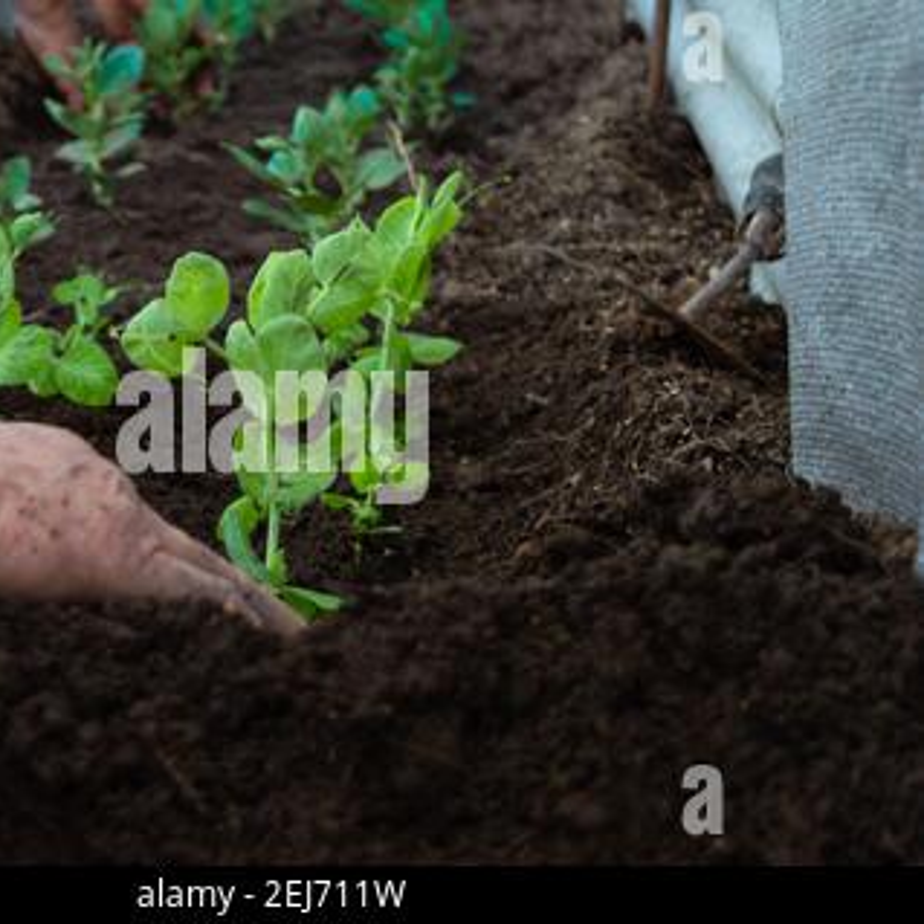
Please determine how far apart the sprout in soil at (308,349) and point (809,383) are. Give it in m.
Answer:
0.27
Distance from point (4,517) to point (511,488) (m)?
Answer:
0.52
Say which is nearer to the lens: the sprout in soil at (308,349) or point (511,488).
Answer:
sprout in soil at (308,349)
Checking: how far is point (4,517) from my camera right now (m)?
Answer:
1.31
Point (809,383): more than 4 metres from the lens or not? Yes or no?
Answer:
no
